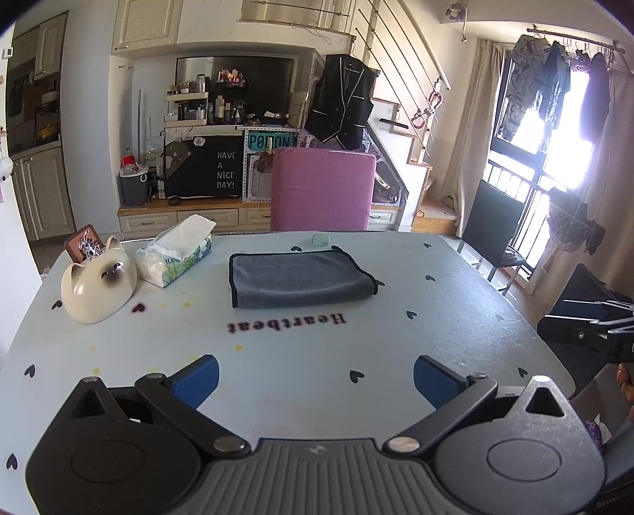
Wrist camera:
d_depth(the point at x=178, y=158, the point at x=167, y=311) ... 1.4 metres
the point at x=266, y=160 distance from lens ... 2.0 metres
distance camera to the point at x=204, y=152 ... 1.9 metres
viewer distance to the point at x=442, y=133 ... 2.6 metres
